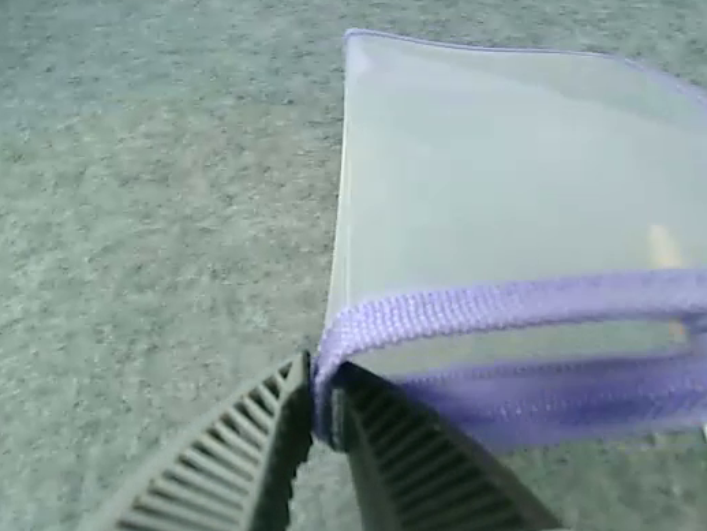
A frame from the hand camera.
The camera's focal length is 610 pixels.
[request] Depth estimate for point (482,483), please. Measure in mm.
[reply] 89 millimeters.
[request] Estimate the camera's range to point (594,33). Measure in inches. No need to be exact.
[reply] 12 inches.
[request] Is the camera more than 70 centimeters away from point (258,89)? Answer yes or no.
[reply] No.
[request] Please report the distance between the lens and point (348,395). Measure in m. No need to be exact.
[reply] 0.12 meters.
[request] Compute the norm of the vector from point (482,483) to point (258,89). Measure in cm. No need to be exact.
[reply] 26 centimeters.
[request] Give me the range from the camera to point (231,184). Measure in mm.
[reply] 271 millimeters.
